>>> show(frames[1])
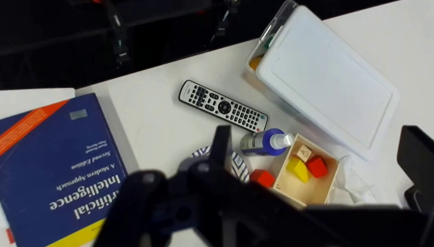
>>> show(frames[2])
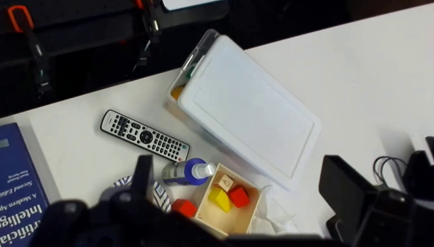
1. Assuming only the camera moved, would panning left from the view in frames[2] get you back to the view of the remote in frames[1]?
Yes.
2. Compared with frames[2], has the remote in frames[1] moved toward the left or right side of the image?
Right.
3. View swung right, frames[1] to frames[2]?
Yes.
